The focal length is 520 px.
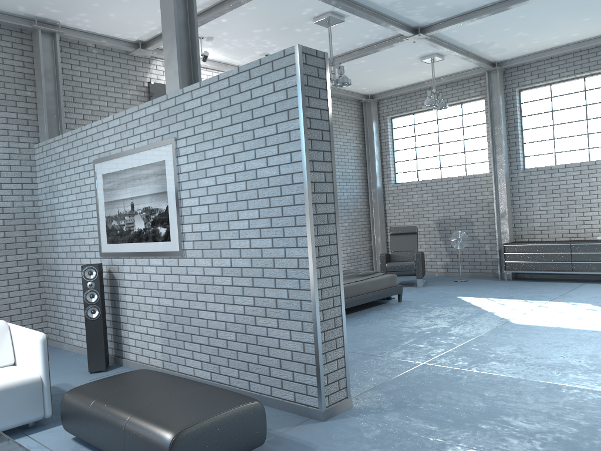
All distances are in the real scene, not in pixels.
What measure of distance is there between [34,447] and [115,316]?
6.63 ft

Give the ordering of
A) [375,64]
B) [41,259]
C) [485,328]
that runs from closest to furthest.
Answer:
[485,328] → [41,259] → [375,64]

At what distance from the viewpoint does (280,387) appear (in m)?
3.72

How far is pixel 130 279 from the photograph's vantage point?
5068 millimetres

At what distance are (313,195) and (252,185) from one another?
56cm

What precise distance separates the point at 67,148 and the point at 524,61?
769 centimetres

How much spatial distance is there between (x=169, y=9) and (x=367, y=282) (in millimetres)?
4459

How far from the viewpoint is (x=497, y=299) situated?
7613 millimetres

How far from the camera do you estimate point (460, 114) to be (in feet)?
34.6

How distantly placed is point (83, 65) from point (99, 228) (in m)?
2.83

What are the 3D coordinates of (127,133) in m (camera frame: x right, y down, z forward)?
(-1.65, -0.88, 4.96)

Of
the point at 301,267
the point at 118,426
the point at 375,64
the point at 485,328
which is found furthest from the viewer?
the point at 375,64

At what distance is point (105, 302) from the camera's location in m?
5.43

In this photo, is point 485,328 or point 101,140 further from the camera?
point 485,328

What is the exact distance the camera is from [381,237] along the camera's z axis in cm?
1144

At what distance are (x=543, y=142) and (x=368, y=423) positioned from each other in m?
7.85

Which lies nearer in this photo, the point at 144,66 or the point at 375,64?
the point at 144,66

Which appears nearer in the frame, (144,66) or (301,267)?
(301,267)

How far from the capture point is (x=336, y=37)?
7.70 metres

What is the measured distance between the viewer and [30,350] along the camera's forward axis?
3.81m

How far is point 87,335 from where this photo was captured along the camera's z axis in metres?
5.01

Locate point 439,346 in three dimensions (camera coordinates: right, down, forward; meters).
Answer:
(1.38, 1.20, 5.16)

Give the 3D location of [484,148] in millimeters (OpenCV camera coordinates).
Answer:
(3621, -1507, 10244)
